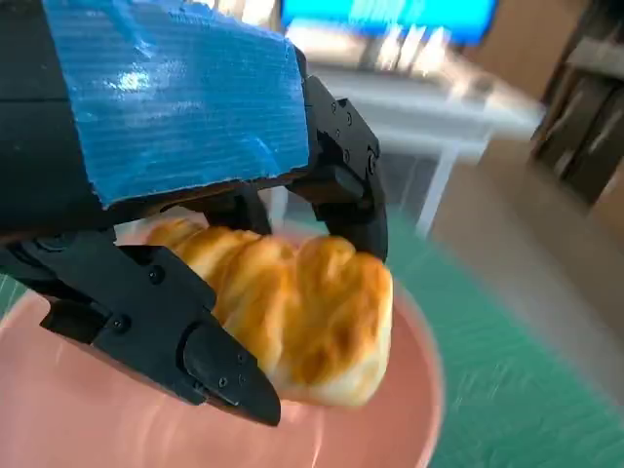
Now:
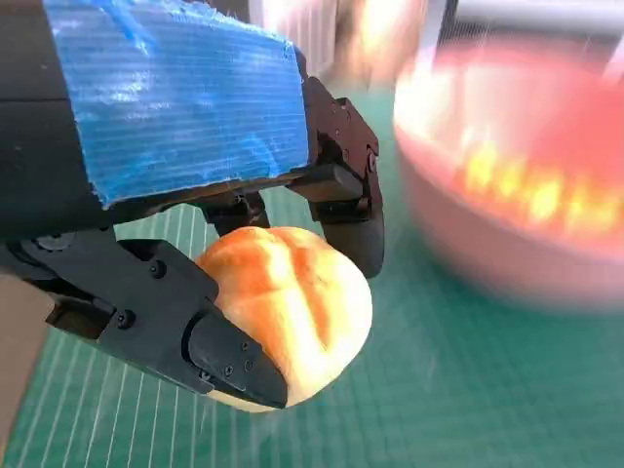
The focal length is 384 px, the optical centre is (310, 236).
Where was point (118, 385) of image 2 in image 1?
out of view
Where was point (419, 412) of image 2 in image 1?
out of view
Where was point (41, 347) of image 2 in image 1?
out of view
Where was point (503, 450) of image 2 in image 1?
out of view
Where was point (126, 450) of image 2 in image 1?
out of view
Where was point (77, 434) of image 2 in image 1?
out of view
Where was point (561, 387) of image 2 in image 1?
out of view
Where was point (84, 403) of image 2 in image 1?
out of view
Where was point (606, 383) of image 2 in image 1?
out of view
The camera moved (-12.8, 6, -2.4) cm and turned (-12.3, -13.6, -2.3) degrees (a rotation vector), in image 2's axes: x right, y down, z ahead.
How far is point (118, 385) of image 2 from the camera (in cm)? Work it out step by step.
In image 1: out of view, so can't triangulate
Estimated depth ≈ 20.3 cm
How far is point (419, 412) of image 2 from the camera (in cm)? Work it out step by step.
In image 1: out of view, so can't triangulate
Estimated depth ≈ 19.6 cm
